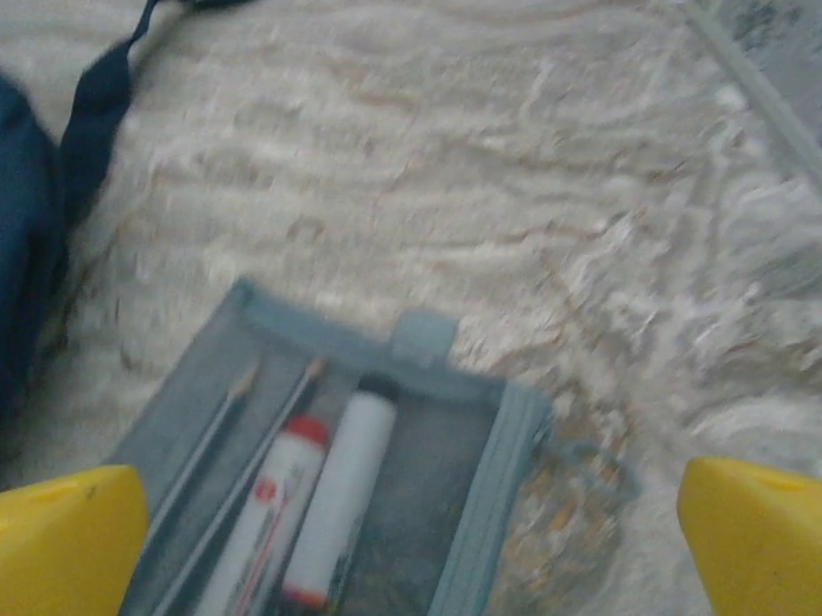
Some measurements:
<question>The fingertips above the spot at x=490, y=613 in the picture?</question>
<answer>Yes.</answer>
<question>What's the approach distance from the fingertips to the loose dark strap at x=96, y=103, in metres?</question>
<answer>0.200 m ahead.</answer>
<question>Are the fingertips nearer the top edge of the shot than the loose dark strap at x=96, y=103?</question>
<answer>No.</answer>
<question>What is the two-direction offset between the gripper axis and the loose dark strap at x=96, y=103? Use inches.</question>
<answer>The gripper should go 5.9 in left and 1.4 in up.</answer>
